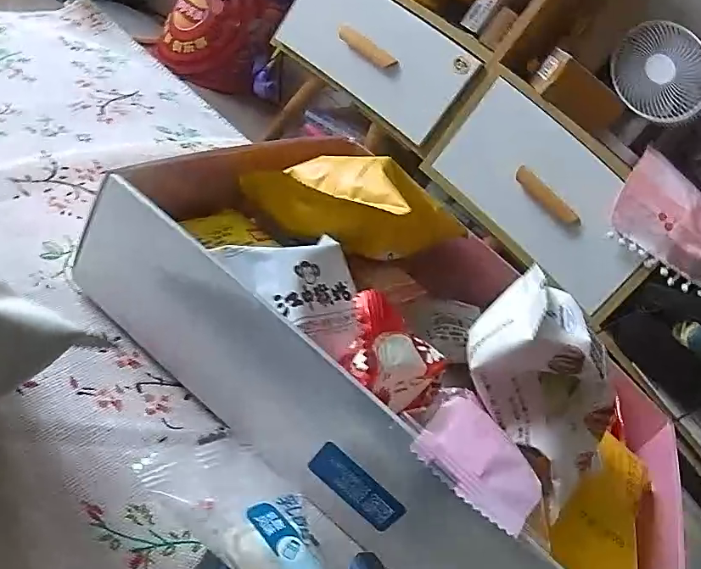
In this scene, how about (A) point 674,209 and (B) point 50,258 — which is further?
(A) point 674,209

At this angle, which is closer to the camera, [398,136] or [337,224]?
[337,224]

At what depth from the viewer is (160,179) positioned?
0.218 m

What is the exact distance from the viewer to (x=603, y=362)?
7.81 inches

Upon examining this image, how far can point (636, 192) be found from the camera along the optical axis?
88.4 cm

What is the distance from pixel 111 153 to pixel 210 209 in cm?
7.6

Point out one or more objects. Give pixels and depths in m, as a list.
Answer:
- blue label (286, 548): 0.127 m
- snack box (243, 361): 0.186 m

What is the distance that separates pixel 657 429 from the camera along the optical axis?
32.2 cm

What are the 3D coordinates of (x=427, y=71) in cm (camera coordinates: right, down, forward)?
(13.0, -35.9, 100.9)

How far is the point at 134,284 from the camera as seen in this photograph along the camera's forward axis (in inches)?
7.74

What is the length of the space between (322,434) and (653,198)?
0.857 meters

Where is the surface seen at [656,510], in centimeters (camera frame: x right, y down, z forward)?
(14.6, 9.8, 25.8)

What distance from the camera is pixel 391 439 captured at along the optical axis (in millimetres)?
171

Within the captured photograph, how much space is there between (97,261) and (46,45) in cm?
24.8

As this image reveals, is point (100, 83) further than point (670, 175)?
No

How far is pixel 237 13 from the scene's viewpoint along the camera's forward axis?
4.085 feet

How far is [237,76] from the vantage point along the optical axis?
4.361 feet

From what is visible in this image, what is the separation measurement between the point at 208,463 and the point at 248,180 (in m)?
0.126
